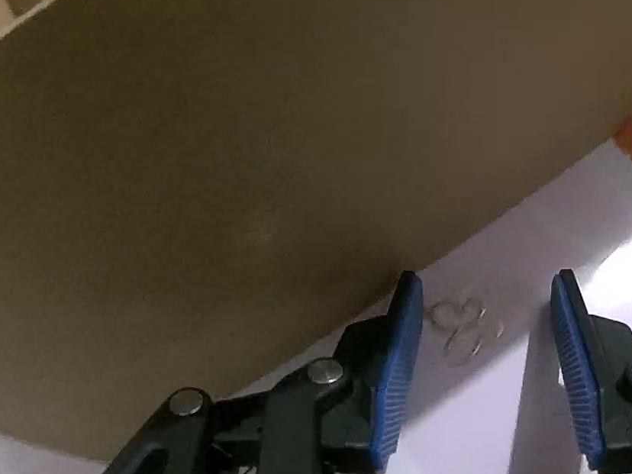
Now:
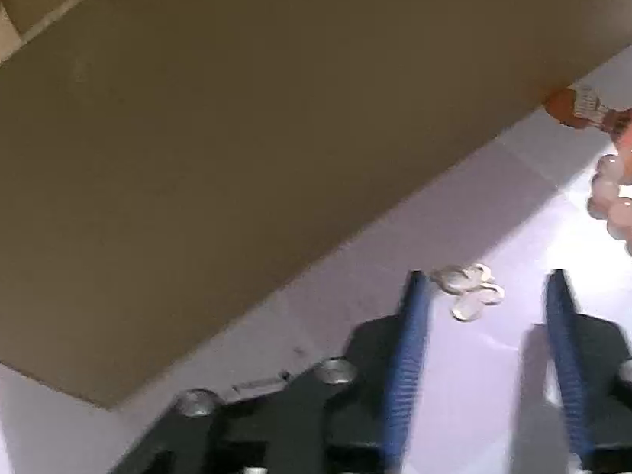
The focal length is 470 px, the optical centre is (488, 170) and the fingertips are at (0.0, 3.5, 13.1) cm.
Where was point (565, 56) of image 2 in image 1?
[631, 86]
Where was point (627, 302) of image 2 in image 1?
out of view
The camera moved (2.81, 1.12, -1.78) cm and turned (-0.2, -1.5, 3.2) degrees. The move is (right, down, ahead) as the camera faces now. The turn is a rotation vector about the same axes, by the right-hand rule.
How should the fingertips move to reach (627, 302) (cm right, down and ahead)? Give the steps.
Same point in image 1: out of view, so can't triangulate
Depth by eye ≈ 13.9 cm
Right of the camera ≈ 4.3 cm
Down from the camera ≈ 4.2 cm
From the fingertips = (right, down, depth) − fingertips = (4.3, 4.2, 13.9) − (0.0, 3.5, 13.1) = (4.3, 0.7, 0.8) cm
Between the fingers? maybe
